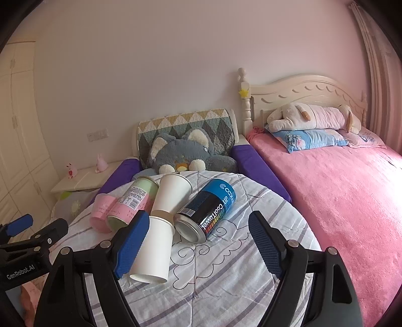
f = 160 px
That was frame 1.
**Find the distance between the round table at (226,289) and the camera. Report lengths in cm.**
16.0 cm

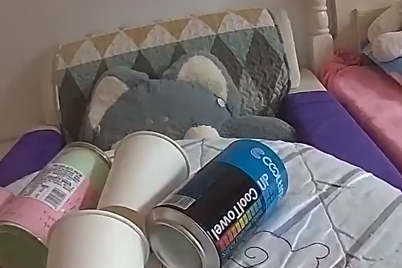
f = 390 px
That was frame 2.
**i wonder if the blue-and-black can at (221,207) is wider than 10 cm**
nope

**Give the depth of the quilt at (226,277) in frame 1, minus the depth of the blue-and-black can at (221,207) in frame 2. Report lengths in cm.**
-7.9 cm

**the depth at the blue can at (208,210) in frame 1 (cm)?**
23.2 cm

